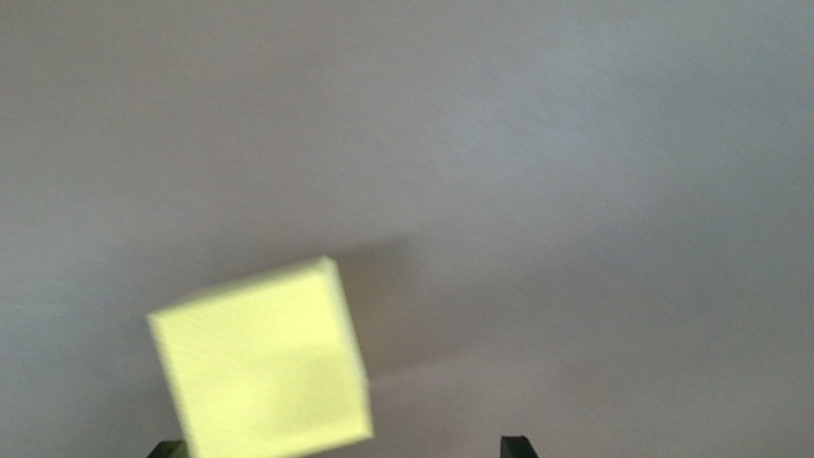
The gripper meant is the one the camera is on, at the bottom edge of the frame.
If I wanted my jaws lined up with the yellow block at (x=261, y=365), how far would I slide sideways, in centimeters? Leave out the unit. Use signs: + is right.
-2.9
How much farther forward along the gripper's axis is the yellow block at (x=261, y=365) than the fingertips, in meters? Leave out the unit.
0.019
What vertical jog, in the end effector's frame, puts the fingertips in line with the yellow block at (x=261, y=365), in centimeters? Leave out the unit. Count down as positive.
-2.0
